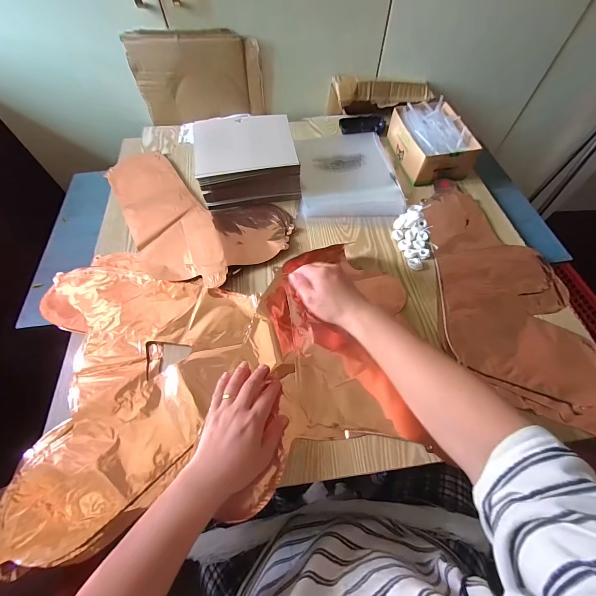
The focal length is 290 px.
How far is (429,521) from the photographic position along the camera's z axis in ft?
1.577

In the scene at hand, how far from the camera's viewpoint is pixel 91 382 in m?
0.402

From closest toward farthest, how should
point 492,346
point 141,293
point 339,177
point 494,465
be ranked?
point 494,465, point 492,346, point 141,293, point 339,177

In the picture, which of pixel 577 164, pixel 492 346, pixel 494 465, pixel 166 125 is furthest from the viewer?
pixel 577 164

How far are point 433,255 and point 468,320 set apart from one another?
135 mm

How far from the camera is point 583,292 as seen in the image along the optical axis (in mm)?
806

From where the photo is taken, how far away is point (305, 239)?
21.51 inches

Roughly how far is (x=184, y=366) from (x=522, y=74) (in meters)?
1.137

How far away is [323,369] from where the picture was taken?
416 millimetres

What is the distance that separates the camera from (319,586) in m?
0.300

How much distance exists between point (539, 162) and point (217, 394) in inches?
53.59

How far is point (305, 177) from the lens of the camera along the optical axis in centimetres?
61.5

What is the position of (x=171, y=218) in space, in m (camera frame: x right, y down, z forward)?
(-0.250, -0.157, 0.564)

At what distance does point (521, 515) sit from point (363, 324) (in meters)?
0.210

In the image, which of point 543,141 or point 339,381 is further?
point 543,141

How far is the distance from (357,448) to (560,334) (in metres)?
0.360

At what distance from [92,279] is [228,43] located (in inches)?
22.44

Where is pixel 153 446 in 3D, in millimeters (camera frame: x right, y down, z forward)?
(-186, 190, 367)

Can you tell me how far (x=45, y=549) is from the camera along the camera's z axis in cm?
32.0

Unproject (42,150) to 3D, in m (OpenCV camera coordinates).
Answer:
(-0.747, -0.431, 0.837)

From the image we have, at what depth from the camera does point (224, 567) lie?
457 millimetres

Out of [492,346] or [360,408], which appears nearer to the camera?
[360,408]

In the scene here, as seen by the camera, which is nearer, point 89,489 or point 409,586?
point 409,586
